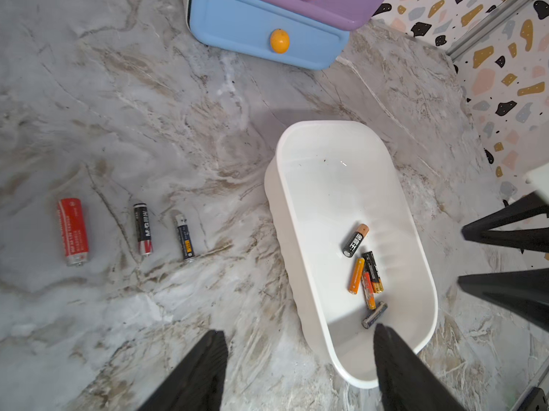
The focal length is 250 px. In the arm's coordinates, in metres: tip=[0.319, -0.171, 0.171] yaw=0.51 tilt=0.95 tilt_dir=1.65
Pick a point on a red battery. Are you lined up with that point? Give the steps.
Red battery: at (72, 226)
Spot straight below the gripper: (212, 317)
Offset right in the image ≈ -0.111 m
Offset up in the image ≈ 0.063 m
Image right, in the arm's axes = (cos(yaw), sin(yaw)) = (cos(0.51), sin(0.51)) = (0.873, 0.488)
Image up, in the arm's axes = (-sin(yaw), cos(yaw)) = (-0.488, 0.873)
Move = offset right * image right + offset up * image up = -0.111 * (0.873, 0.488) + 0.063 * (-0.488, 0.873) = (-0.128, 0.001) m
Goal = tip + move = (0.319, -0.171) + (-0.128, 0.001) = (0.191, -0.170) m
Distance to move = sqrt((-0.128)^2 + 0.001^2) = 0.128 m
Lined up (within 0.02 m)? 0.128 >= 0.02, so no
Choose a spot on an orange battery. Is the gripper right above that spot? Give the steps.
Orange battery: at (360, 261)
Spot straight below the gripper: (212, 317)
Offset right in the image ≈ 0.173 m
Offset up in the image ≈ 0.058 m
Image right, in the arm's axes = (cos(yaw), sin(yaw)) = (cos(0.51), sin(0.51)) = (0.873, 0.488)
Image up, in the arm's axes = (-sin(yaw), cos(yaw)) = (-0.488, 0.873)
Move = offset right * image right + offset up * image up = 0.173 * (0.873, 0.488) + 0.058 * (-0.488, 0.873) = (0.123, 0.135) m
Goal = tip + move = (0.319, -0.171) + (0.123, 0.135) = (0.442, -0.036) m
Distance to move = sqrt(0.123^2 + 0.135^2) = 0.183 m
Lined up (within 0.02 m)? 0.183 >= 0.02, so no
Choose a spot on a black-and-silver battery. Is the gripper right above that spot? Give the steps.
Black-and-silver battery: at (141, 208)
Spot straight below the gripper: (212, 317)
Offset right in the image ≈ -0.072 m
Offset up in the image ≈ 0.084 m
Image right, in the arm's axes = (cos(yaw), sin(yaw)) = (cos(0.51), sin(0.51)) = (0.873, 0.488)
Image up, in the arm's axes = (-sin(yaw), cos(yaw)) = (-0.488, 0.873)
Move = offset right * image right + offset up * image up = -0.072 * (0.873, 0.488) + 0.084 * (-0.488, 0.873) = (-0.104, 0.038) m
Goal = tip + move = (0.319, -0.171) + (-0.104, 0.038) = (0.215, -0.133) m
Distance to move = sqrt((-0.104)^2 + 0.038^2) = 0.111 m
Lined up (within 0.02 m)? 0.111 >= 0.02, so no
